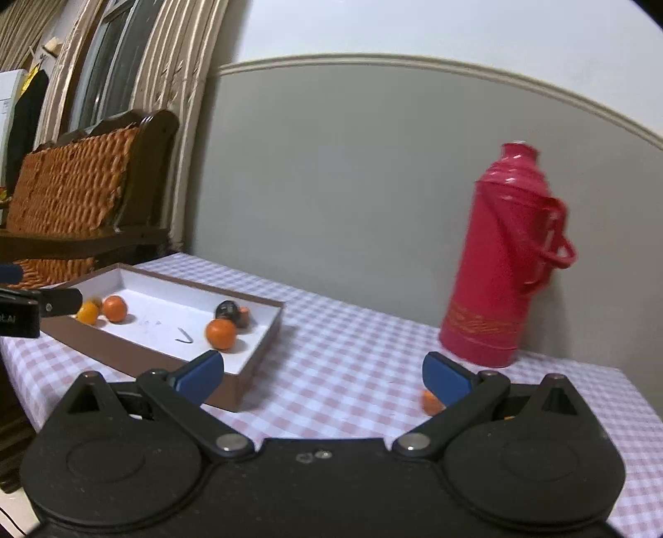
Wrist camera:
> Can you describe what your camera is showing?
Your dark gripper, with blue pads on its fingers, is in front of a table covered with a checked cloth. On the table are a shallow open box holding small round items and a tall container with a handle. Behind it are a plain two-tone wall, a seat with a woven back and a window with curtains.
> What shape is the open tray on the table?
It is rectangular, with low sides.
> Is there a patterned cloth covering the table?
Yes, there is.
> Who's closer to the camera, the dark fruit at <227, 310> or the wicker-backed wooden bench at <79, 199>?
The dark fruit
